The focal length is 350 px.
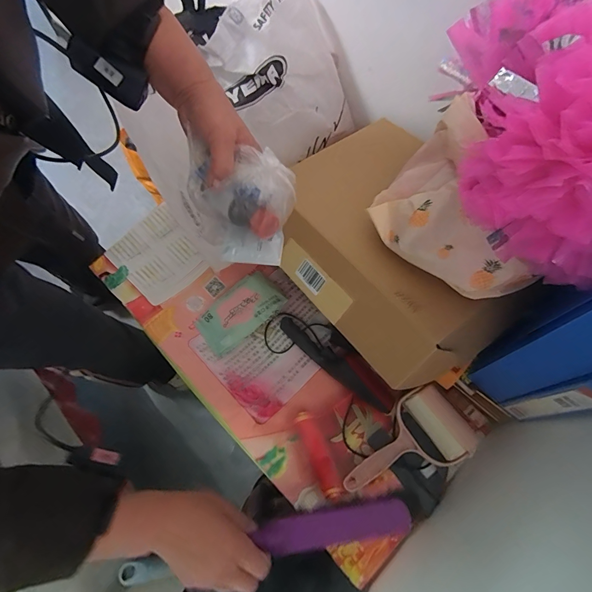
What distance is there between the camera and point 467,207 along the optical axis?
32.5cm

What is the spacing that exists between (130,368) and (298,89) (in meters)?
0.705

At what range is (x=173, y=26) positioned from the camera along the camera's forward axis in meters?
0.345

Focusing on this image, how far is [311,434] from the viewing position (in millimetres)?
598

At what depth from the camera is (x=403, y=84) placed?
0.581m

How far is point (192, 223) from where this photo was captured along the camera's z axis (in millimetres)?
604

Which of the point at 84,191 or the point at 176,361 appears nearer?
the point at 176,361

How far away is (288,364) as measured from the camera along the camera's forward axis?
0.648 metres

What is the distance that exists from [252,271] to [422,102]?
414mm

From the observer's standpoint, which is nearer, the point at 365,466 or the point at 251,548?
the point at 251,548

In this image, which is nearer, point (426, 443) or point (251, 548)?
point (251, 548)

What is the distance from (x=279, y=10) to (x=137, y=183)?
0.990 m

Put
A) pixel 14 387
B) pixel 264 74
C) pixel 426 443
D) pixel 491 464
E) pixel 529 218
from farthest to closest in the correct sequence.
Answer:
1. pixel 491 464
2. pixel 14 387
3. pixel 426 443
4. pixel 264 74
5. pixel 529 218

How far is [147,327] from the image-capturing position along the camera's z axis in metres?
0.642

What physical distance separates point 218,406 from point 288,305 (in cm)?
22.5

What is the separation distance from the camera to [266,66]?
1.648ft

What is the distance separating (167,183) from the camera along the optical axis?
0.558 metres

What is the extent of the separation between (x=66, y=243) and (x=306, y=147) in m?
0.645

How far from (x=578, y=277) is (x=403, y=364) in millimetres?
200

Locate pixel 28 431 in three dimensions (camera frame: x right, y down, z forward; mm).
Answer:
(-481, 243, 631)

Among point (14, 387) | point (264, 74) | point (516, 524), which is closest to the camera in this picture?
point (264, 74)

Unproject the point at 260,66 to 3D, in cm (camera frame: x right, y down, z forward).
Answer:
(-5.1, -32.6, 49.9)

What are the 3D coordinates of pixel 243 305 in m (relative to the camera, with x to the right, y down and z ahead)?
(-0.097, 0.018, 0.649)
